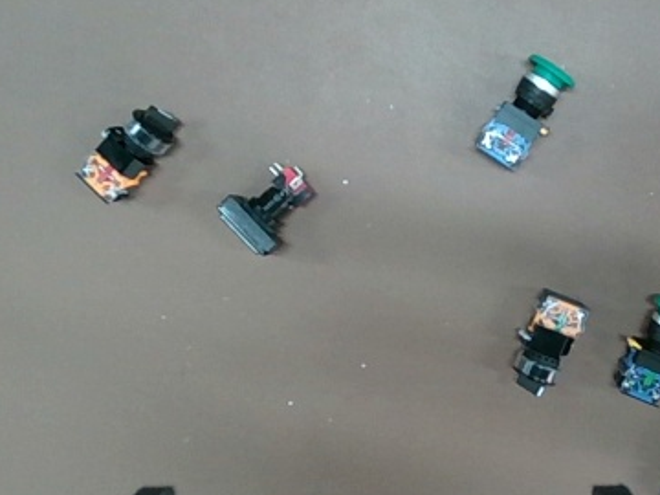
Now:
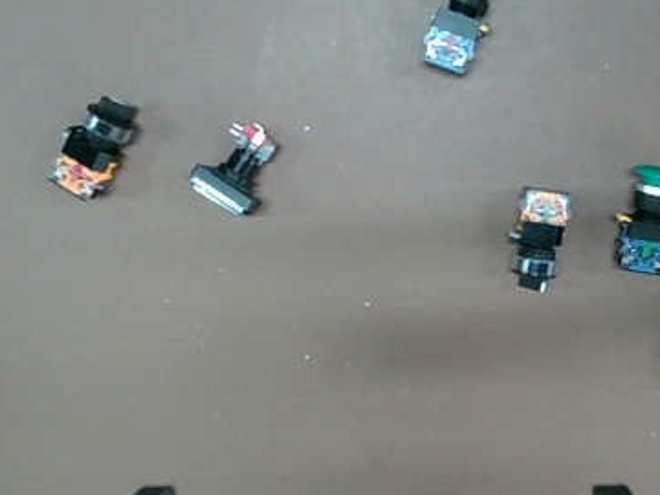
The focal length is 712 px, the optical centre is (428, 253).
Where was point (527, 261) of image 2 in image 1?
[530, 363]
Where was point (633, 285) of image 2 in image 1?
[627, 408]
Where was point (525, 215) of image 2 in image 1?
[539, 319]
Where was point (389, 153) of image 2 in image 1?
[420, 225]
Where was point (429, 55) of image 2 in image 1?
[484, 144]
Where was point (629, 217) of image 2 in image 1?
[639, 342]
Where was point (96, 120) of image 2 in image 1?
[138, 127]
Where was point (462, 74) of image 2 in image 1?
[511, 168]
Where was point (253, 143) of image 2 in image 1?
[290, 187]
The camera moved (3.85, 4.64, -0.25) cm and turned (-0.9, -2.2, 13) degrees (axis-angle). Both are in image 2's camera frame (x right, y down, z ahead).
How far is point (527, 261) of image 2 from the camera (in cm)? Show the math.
In image 1: (530, 363)
Lens distortion: small
Corrected for the turn = (530, 363) rotated by (0.9, 2.2, -13) degrees = (579, 323)
Parallax in y = 323 − 261 = 62 px
Pixels from centre = 323 − 253 = 70 px
Depth = (focal length × move down − pixels from centre × move ahead) / parallax = (712 × 4.64 − 70 × (-0.25)) / 62 = (3303.68 − (-17.5)) / 62 = 3321.18 / 62 = 53.6 cm
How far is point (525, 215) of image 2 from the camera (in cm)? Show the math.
In image 1: (539, 319)
Lens distortion: small
Corrected for the turn = (539, 319) rotated by (0.9, 2.2, -13) degrees = (578, 278)
Parallax in y = 278 − 215 = 63 px
Pixels from centre = 278 − 253 = 25 px
Depth = (focal length × move down − pixels from centre × move ahead) / parallax = (712 × 4.64 − 25 × (-0.25)) / 63 = (3303.68 − (-6.25)) / 63 = 3309.93 / 63 = 52.5 cm
